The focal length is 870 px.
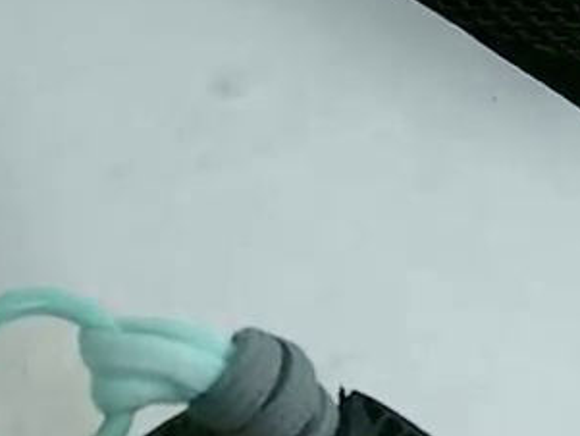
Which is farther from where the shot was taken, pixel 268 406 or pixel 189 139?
pixel 189 139

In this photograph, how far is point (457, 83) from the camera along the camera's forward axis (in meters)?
0.405

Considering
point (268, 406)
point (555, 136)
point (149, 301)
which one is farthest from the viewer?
point (555, 136)

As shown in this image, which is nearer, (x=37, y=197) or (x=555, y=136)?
(x=37, y=197)

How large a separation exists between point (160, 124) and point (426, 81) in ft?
0.413

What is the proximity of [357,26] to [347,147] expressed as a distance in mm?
65

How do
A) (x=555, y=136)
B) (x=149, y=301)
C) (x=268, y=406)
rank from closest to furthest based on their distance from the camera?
(x=268, y=406)
(x=149, y=301)
(x=555, y=136)

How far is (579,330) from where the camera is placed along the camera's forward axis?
14.27 inches

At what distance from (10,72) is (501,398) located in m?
0.230

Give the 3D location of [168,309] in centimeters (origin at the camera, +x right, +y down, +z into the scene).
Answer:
(-4.4, 3.4, 31.9)

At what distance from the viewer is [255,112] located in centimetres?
36.8

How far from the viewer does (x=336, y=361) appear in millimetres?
327

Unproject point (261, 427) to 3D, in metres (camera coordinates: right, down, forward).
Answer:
(-0.004, 0.030, 0.121)

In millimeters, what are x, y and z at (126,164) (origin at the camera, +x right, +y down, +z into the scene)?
(-63, -20, 341)

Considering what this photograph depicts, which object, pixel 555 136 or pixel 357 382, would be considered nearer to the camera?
pixel 357 382

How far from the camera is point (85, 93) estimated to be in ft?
1.150

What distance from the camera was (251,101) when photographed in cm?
37.0

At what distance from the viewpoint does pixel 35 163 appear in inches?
13.06

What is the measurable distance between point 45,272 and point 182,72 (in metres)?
0.105

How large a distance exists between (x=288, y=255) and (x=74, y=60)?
4.52 inches

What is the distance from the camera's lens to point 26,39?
0.354 m

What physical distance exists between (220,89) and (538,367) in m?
0.175

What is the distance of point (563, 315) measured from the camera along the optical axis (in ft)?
1.194
